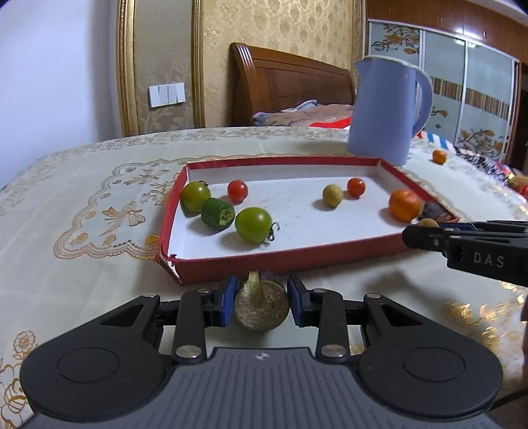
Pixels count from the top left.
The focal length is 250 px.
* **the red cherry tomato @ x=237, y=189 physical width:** 27 millimetres
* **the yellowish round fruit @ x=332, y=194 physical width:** 26 millimetres
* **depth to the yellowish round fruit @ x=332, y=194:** 289 millimetres
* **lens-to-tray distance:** 251 millimetres
